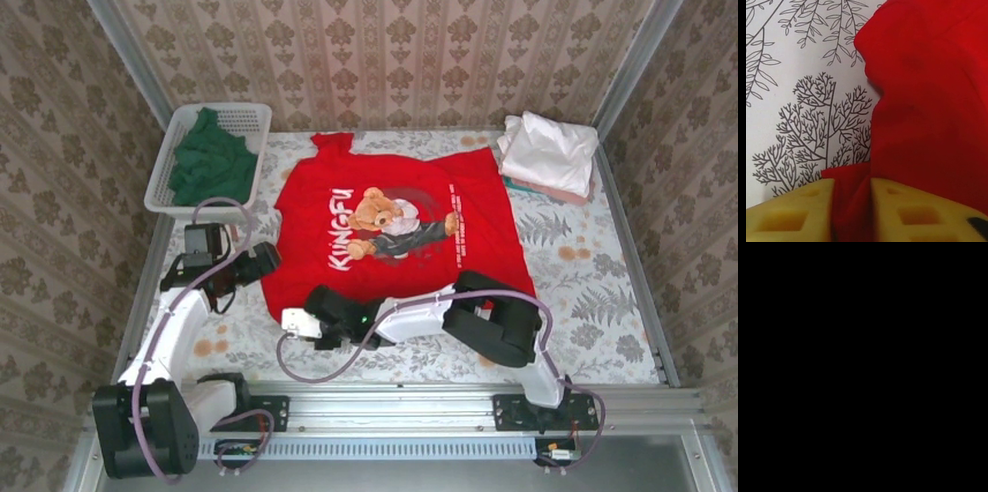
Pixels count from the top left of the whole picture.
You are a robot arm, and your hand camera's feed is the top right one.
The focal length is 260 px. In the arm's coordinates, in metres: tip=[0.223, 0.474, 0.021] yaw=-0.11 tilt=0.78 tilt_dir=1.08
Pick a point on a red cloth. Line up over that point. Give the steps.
Red cloth: pixel (852, 205)
Going straight down, the gripper lands at: (852, 190)
Gap right in the image ≈ -0.001 m
Gap up in the image ≈ -0.004 m
Image right, in the arm's axes = (cos(yaw), sin(yaw)) = (cos(-0.11), sin(-0.11)) = (0.994, -0.110)
Image up, in the arm's axes = (-sin(yaw), cos(yaw)) = (0.110, 0.994)
Move = gap right × image right + gap up × image up = -0.001 × (0.994, -0.110) + (-0.004) × (0.110, 0.994) = (-0.001, -0.004) m
New position = tip + move = (0.223, 0.474) + (-0.001, -0.004) = (0.222, 0.470) m
Distance to move = √((-0.001)² + (-0.004)²) = 0.004 m
Lined up before moving (within 0.02 m)? 0.004 < 0.02, so yes
